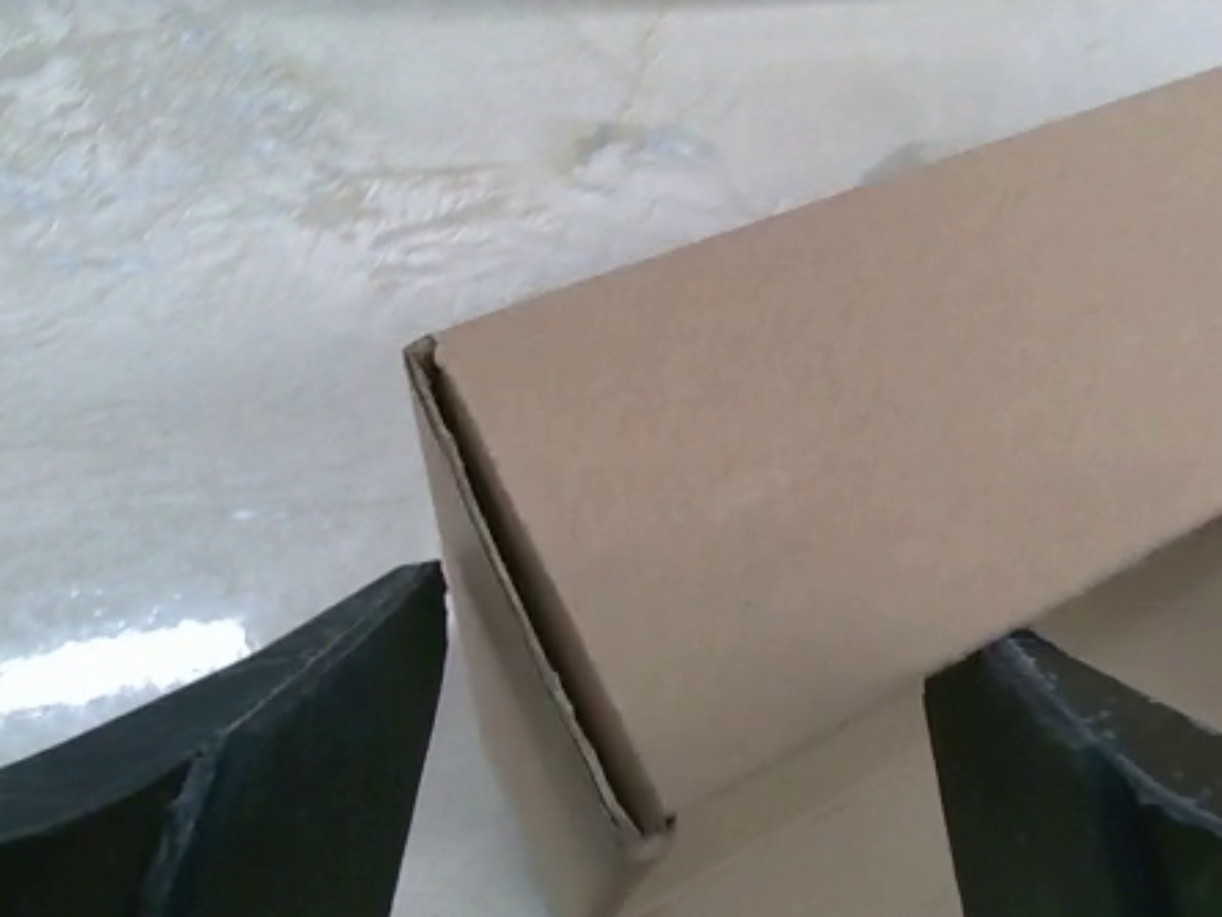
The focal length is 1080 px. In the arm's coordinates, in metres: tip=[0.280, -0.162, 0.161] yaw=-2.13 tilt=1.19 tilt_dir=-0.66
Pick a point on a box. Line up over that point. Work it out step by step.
Box: at (755, 475)
Where the gripper would land: (679, 593)
Gap right in the image ~ 0.001 m
Gap up in the image ~ 0.008 m
Image right, in the arm's axes = (cos(yaw), sin(yaw)) = (cos(-2.13), sin(-2.13)) = (-0.531, -0.848)
Image up, in the arm's axes = (-sin(yaw), cos(yaw)) = (0.848, -0.531)
Move = gap right * image right + gap up * image up = 0.001 * (-0.531, -0.848) + 0.008 * (0.848, -0.531) = (0.006, -0.005) m
New position = tip + move = (0.280, -0.162) + (0.006, -0.005) = (0.286, -0.167) m
Length of the move = sqrt(0.006**2 + (-0.005)**2) = 0.008 m
Already lined up (within 0.02 m)? 0.008 < 0.02, so yes
